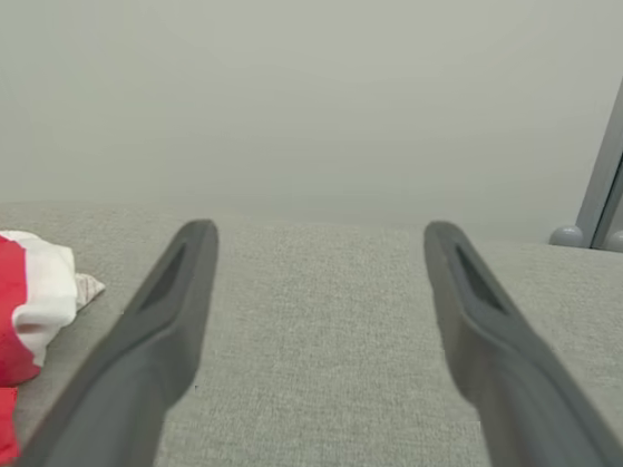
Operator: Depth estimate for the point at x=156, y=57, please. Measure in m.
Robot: 0.655 m
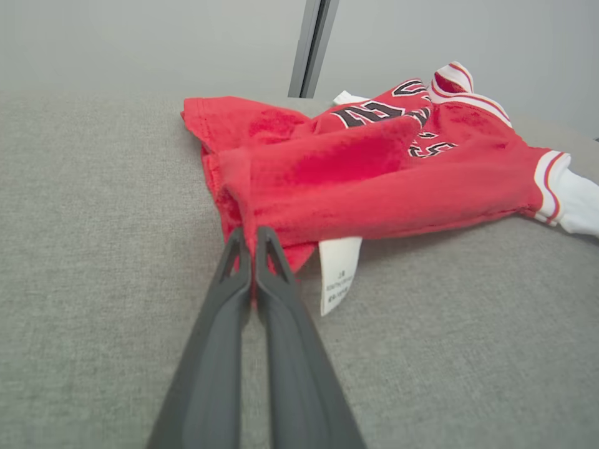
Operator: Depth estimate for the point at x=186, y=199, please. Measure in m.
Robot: 0.196 m
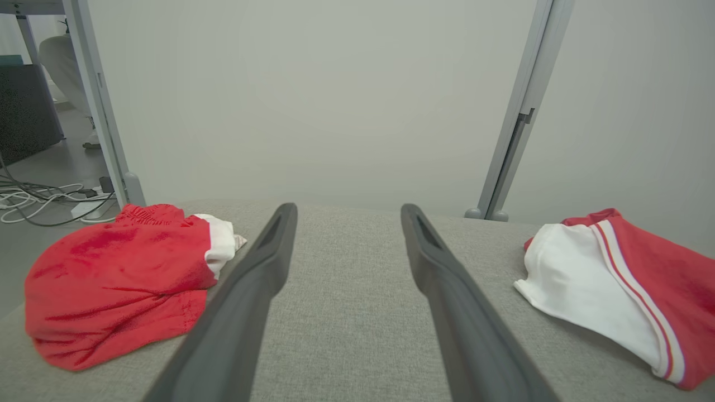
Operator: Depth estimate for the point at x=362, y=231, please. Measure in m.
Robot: 0.368 m
